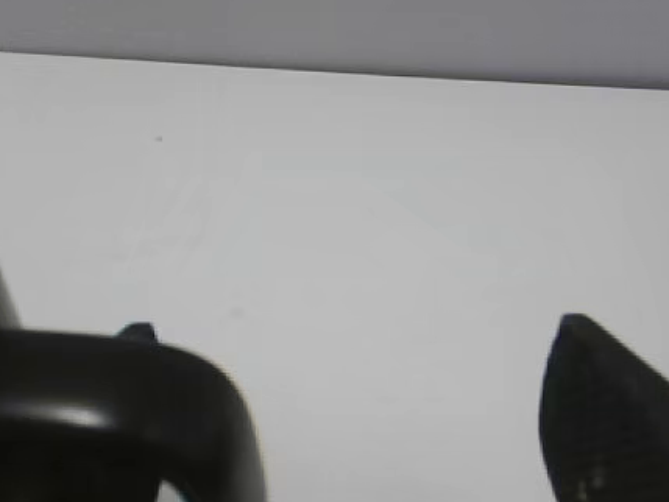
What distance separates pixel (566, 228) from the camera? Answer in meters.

0.20 m

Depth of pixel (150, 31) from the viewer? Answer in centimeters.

29 cm

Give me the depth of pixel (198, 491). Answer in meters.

0.07 m

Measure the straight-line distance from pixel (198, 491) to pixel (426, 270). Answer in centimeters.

13 cm

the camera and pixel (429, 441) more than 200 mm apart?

no

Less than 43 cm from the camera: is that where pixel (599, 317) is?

yes

